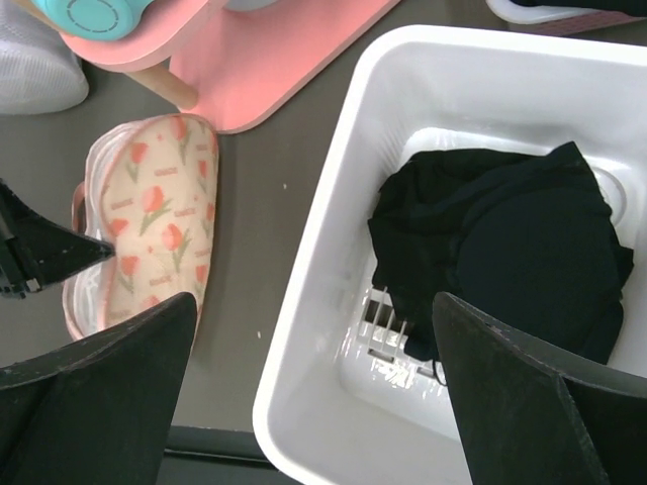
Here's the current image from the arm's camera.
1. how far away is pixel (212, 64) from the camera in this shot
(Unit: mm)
505 millimetres
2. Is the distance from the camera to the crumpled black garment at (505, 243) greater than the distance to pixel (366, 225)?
No
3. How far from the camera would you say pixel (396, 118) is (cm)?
37.3 centimetres
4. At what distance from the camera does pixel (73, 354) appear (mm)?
86 millimetres
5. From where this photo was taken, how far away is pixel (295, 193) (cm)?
48.9 centimetres
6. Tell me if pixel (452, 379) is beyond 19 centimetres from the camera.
No
